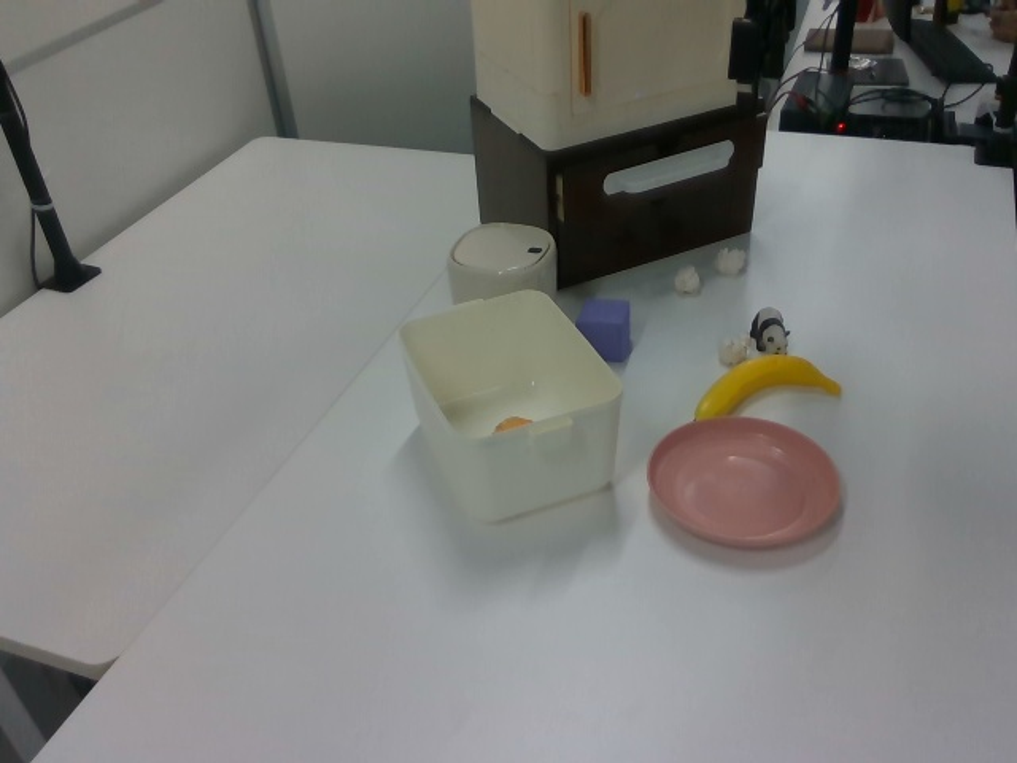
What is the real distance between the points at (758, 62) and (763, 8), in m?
0.052
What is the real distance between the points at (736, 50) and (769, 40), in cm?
4.4
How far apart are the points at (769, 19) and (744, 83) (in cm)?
6.5
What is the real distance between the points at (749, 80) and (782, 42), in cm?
11.9
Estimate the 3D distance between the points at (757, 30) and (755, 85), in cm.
6.5
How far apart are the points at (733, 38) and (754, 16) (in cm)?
3.5
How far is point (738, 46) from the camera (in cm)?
96.7
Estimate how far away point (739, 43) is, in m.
0.969
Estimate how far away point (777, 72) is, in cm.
108.2
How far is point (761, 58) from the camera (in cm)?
99.0
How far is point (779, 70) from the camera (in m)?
1.080
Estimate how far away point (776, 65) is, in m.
1.079
